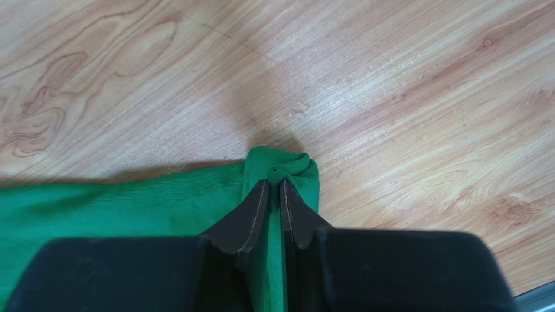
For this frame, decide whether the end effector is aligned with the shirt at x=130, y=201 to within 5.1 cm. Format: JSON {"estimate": false}
